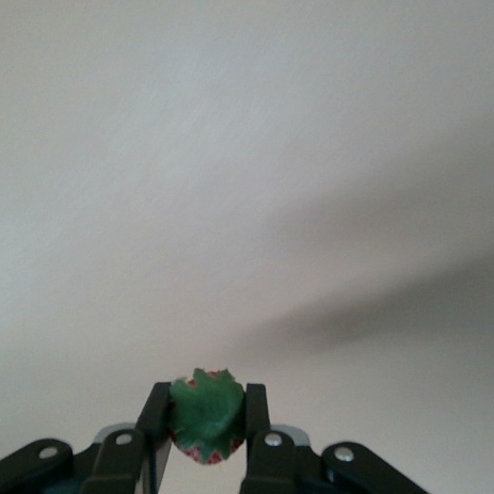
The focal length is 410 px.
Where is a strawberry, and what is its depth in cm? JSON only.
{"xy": [206, 417], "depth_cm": 14.4}
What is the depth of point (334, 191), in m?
0.24
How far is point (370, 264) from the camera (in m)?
0.24
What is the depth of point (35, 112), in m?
0.27
